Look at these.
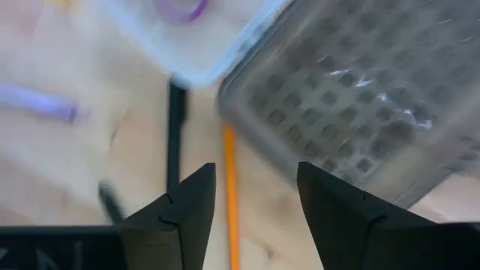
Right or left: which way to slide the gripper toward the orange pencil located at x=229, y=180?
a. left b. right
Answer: a
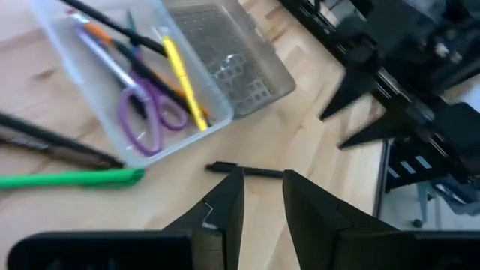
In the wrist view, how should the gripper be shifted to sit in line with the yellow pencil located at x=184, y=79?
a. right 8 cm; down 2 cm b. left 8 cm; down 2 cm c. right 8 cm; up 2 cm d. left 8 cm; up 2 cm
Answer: d
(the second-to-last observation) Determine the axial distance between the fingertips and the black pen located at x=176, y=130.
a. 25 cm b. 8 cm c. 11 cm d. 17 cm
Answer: b
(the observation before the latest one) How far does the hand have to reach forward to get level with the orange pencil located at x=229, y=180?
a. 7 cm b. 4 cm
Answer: a
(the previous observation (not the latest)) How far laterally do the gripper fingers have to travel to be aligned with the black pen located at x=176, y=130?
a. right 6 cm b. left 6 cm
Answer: b
